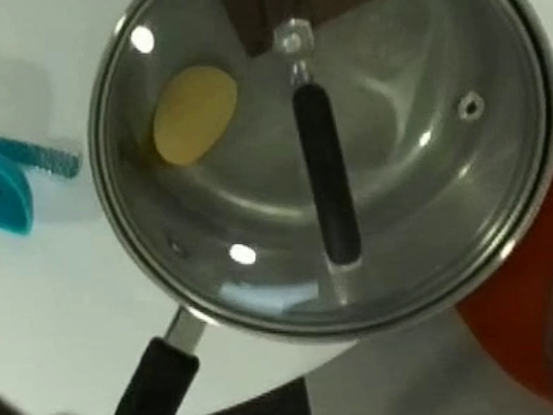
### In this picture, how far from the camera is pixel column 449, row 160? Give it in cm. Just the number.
49.2

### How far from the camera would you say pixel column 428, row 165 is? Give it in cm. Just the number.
50.3

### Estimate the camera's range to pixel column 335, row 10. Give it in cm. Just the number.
48.0

